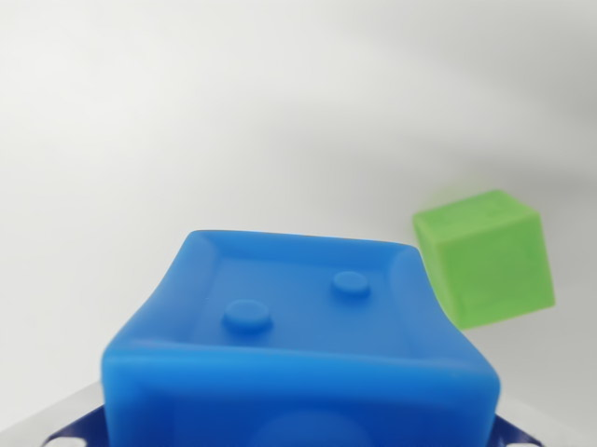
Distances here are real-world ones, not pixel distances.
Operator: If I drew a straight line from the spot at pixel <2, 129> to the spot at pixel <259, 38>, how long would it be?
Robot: 15.9 cm
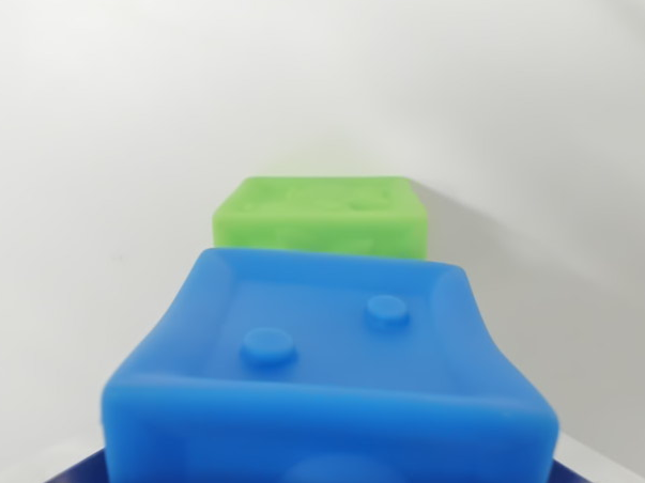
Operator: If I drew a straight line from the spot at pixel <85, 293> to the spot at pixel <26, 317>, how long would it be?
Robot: 2.4 cm
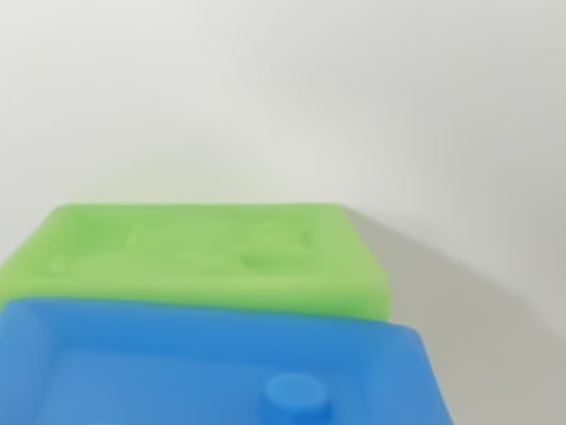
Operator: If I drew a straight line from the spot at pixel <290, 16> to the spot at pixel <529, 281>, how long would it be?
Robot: 6.6 cm
